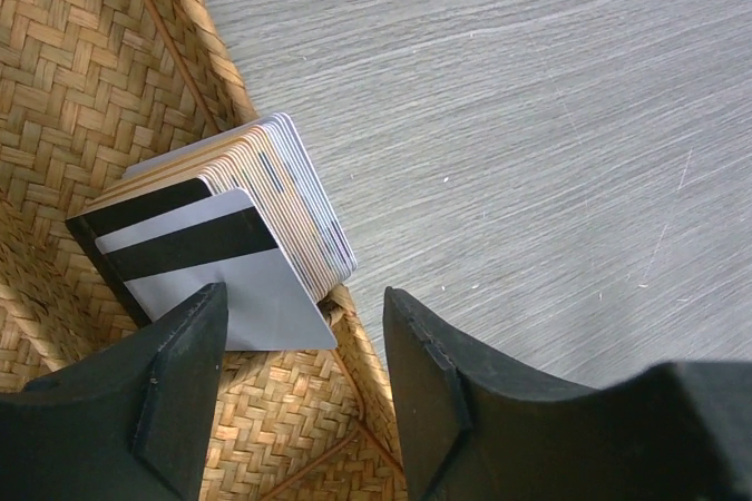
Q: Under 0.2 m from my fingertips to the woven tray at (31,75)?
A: yep
